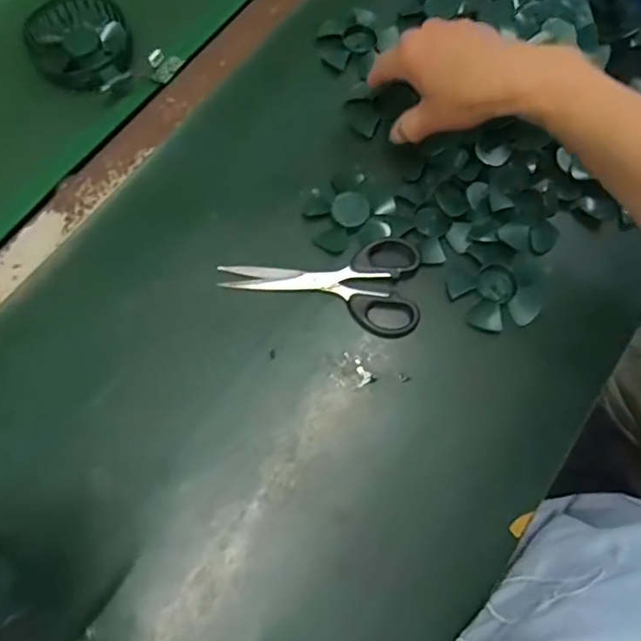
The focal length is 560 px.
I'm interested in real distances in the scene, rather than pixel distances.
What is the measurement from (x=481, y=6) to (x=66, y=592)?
0.567m

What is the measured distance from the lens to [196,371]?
1.366 ft

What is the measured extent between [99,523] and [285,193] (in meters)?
0.282

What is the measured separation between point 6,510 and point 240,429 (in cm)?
16.3

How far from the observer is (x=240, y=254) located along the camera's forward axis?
0.446m

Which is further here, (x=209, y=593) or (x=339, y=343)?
(x=339, y=343)

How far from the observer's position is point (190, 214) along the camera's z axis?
44.8cm

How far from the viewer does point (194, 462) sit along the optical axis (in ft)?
1.323

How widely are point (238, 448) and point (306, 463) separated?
4.9 centimetres

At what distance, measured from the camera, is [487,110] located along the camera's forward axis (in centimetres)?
35.7

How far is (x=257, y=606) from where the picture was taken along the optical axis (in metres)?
0.374

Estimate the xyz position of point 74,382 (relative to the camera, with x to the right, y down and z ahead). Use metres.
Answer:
(-0.180, 0.045, 0.412)

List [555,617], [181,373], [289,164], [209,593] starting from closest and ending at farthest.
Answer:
[555,617] < [209,593] < [181,373] < [289,164]

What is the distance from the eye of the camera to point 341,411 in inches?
16.23

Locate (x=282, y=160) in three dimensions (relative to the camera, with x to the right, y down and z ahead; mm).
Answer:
(-31, -135, 462)

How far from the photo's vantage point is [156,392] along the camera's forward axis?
1.357 ft

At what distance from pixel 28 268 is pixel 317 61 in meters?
0.304

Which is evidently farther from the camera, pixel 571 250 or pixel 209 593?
pixel 571 250

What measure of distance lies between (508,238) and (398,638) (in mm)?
289

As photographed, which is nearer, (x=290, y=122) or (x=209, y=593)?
(x=209, y=593)

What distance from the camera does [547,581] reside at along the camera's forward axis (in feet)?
1.042

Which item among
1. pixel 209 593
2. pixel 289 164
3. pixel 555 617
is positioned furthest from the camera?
pixel 289 164

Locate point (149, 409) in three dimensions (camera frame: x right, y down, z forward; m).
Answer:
(-0.124, 0.065, 0.411)
